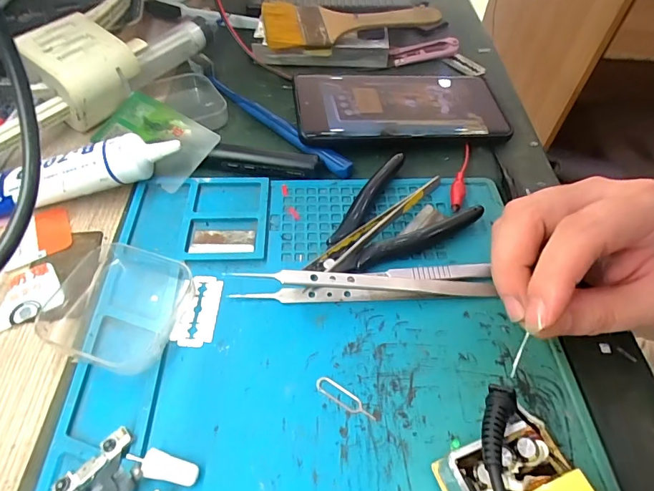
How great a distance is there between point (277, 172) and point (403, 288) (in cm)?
12.4

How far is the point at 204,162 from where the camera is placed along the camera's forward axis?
29.1cm

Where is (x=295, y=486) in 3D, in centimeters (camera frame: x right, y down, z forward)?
(-1.4, 10.4, 18.0)

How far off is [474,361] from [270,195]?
163mm

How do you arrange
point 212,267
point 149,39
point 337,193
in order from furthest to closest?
point 149,39 → point 337,193 → point 212,267

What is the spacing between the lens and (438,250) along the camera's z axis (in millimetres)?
259

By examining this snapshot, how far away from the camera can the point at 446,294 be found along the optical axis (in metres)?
0.234

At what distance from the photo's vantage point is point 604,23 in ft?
2.259

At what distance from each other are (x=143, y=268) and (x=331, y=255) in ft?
0.356

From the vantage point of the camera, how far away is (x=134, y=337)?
215 mm

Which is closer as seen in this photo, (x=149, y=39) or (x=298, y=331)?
(x=298, y=331)

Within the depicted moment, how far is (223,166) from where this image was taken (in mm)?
291

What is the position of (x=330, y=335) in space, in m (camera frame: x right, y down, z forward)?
(0.002, 0.048, 0.224)

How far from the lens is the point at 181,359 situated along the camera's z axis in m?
0.213

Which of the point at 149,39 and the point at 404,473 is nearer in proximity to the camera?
the point at 404,473

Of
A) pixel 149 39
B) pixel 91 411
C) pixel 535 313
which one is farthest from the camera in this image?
pixel 149 39

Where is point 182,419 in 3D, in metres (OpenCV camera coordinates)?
(-0.068, 0.082, 0.195)

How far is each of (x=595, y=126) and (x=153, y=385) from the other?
127.6 centimetres

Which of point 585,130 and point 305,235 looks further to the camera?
point 585,130

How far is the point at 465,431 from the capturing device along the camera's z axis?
194 millimetres

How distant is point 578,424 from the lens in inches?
7.77

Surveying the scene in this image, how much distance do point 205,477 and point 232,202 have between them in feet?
0.532

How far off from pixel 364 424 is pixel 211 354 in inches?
3.33
